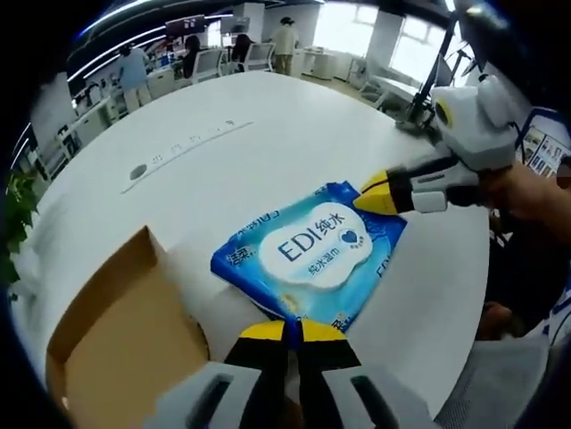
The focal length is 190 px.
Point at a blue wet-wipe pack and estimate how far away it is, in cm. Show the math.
Position in the image: (310, 253)
Edge pixels: (261, 216), (372, 290)
Size in the image = sqrt((372 - 261)^2 + (290 - 216)^2) = 133 px
True size: about 11.2 cm
Distance from the camera = focal length * true size / size in the image = 190 * 11.2 / 133 = 16.0 cm
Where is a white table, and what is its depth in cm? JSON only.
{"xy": [223, 170], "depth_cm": 25.3}
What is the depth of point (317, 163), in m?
0.282
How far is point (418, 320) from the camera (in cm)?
16.7
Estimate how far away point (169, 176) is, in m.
0.240
